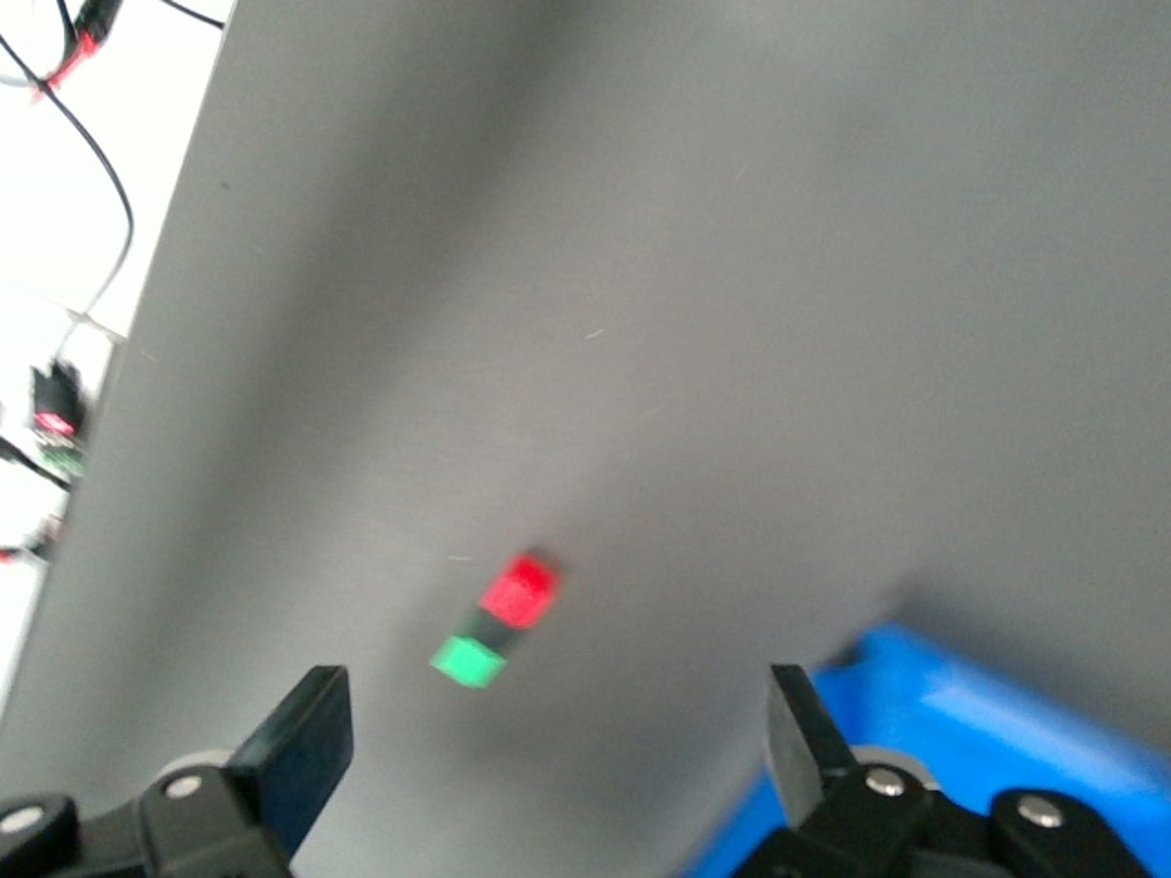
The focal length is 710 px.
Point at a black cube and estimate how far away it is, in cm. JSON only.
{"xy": [496, 628], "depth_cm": 56.2}
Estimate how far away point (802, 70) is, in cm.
44.0
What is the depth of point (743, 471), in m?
0.524
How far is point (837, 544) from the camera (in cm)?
53.6
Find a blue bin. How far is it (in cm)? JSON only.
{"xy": [988, 723], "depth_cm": 48.3}
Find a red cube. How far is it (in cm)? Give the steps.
Position in the image: (522, 586)
Endpoints: (502, 621), (541, 564)
Span in pixels = sqrt((541 - 502)^2 + (621 - 564)^2) = 69 px
Real span: about 5.3 cm
Distance from the camera = focal length * real span / span in pixels = 710 * 5.3 / 69 = 54.5 cm
